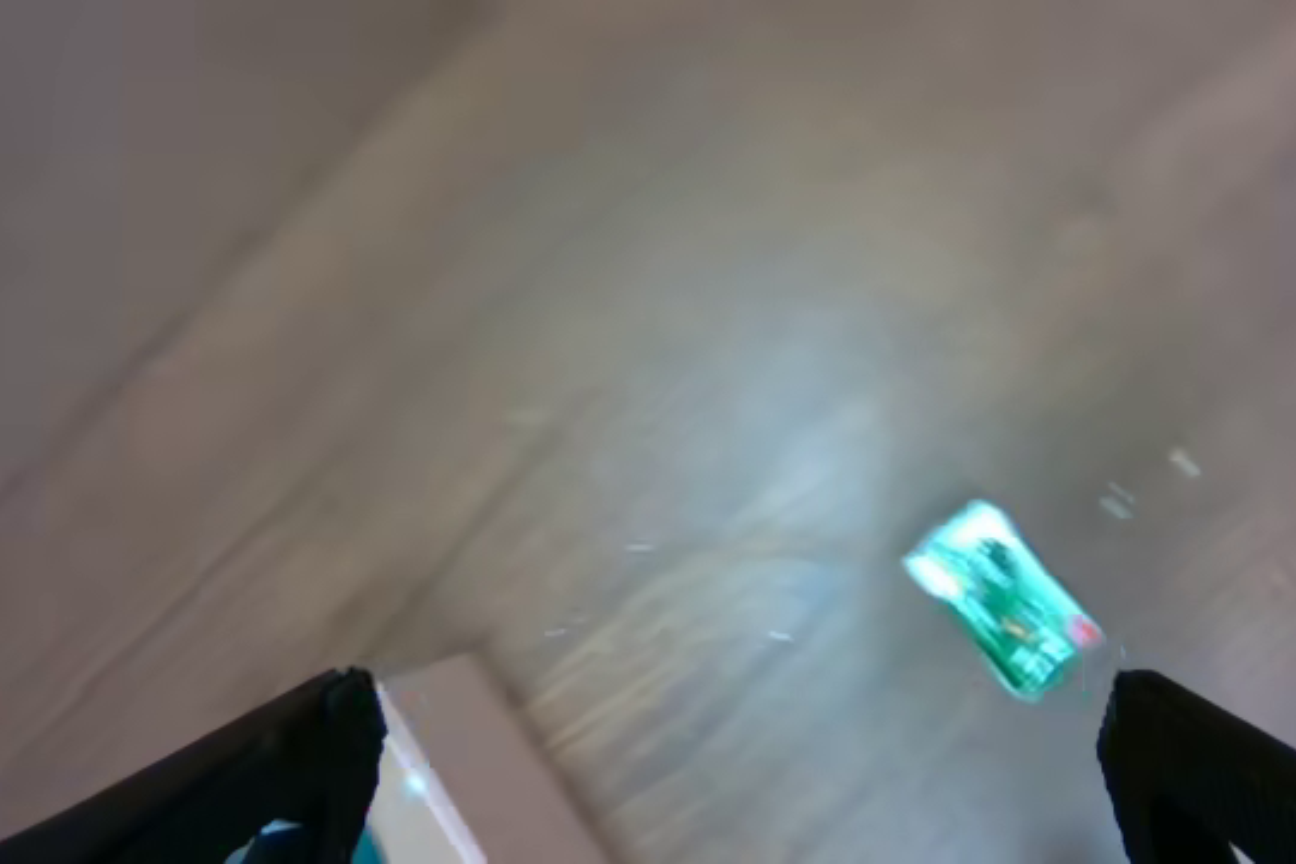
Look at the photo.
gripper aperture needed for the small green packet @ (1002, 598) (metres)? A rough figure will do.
Something like 0.05 m.
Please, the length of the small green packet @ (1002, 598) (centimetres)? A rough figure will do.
It's about 10 cm long.
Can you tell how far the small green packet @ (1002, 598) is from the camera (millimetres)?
401 mm or so.
